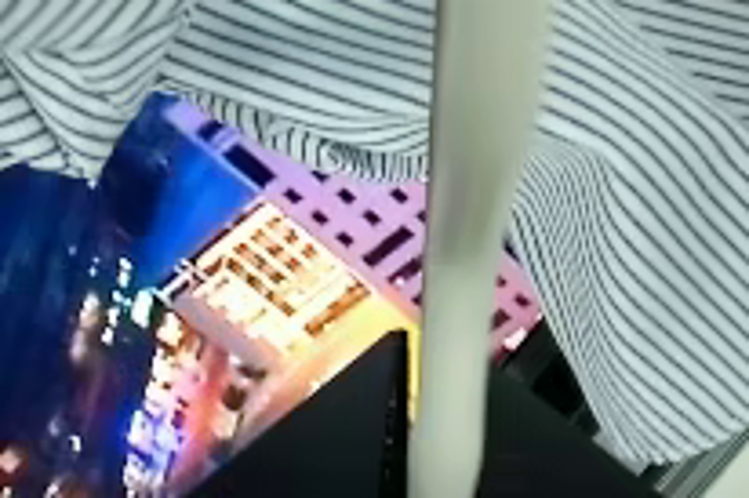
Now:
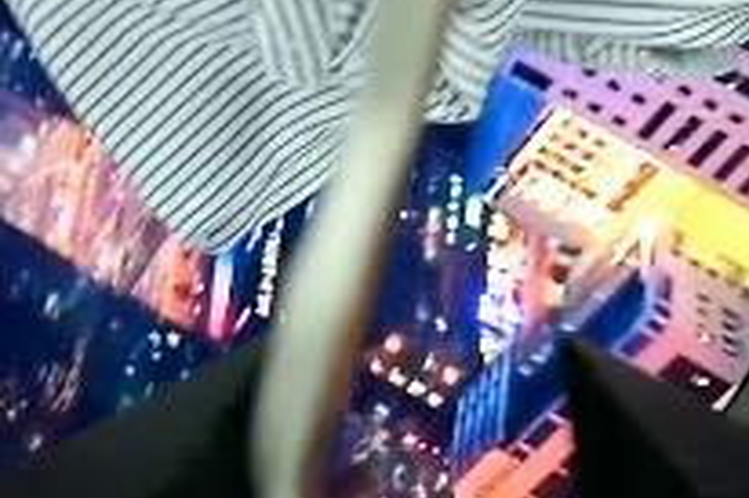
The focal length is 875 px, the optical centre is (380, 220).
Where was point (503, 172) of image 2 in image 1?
[188, 267]
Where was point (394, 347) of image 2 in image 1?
[10, 463]
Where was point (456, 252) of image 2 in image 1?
[112, 355]
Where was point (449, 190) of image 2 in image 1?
[115, 277]
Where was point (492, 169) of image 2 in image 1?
[176, 260]
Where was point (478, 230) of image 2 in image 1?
[144, 331]
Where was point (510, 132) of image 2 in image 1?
[206, 221]
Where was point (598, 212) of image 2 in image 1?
[293, 332]
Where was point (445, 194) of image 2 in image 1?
[110, 281]
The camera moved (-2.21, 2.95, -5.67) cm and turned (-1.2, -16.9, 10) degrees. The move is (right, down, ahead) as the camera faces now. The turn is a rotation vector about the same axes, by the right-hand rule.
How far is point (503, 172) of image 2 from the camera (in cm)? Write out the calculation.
In image 1: (188, 267)
Lens distortion: small
Corrected for the turn = (188, 267) rotated by (1.2, 16.9, -10) degrees = (457, 258)
Parallax in y = 258 - 172 = 86 px
Pixels from centre = 258 - 220 = 38 px
Depth = (focal length * move down - pixels from centre * move ahead) / parallax = (875 * 2.95 - 38 * (-5.67)) / 86 = (2581.25 - (-215.46)) / 86 = 2796.71 / 86 = 32.5 cm
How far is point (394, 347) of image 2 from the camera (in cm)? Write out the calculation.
In image 1: (10, 463)
Lens distortion: small
Corrected for the turn = (10, 463) rotated by (1.2, 16.9, -10) degrees = (329, 462)
Parallax in y = 462 - 347 = 115 px
Pixels from centre = 462 - 220 = 242 px
Depth = (focal length * move down - pixels from centre * move ahead) / parallax = (875 * 2.95 - 242 * (-5.67)) / 115 = (2581.25 - (-1372.14)) / 115 = 3953.39 / 115 = 34.4 cm
